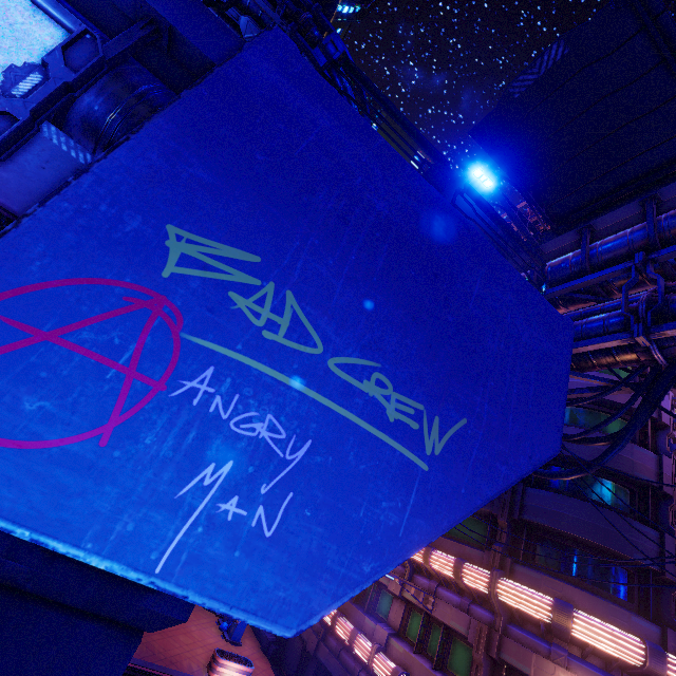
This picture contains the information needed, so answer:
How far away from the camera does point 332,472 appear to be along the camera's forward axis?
360 cm

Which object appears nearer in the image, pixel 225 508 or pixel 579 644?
pixel 225 508

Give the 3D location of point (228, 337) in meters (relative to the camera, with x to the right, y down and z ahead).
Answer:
(-1.10, -0.01, 3.40)

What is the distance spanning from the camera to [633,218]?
9.42 metres

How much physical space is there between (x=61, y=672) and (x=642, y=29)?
1490 cm

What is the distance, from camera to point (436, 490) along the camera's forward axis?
4.20m

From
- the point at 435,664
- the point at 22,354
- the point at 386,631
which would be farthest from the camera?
the point at 386,631

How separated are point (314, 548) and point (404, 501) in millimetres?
1190

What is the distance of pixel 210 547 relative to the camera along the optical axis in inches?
114

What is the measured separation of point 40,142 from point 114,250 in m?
1.37

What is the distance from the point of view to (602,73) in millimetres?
7730

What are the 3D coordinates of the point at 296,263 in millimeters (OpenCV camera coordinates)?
(-492, -878, 3986)

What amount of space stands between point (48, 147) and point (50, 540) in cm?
348

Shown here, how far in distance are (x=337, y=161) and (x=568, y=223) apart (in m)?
9.19

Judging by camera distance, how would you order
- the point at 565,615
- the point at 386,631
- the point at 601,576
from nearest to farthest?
the point at 565,615, the point at 601,576, the point at 386,631

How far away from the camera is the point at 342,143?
482cm

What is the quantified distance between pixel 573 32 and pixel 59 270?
10638 mm

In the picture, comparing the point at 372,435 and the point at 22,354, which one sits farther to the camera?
the point at 372,435

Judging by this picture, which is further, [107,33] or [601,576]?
[601,576]

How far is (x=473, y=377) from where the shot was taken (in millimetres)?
5008

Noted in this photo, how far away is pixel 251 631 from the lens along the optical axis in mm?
24281

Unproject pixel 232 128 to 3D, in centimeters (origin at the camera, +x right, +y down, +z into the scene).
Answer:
(-124, -248, 400)

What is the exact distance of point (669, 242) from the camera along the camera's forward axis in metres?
8.11
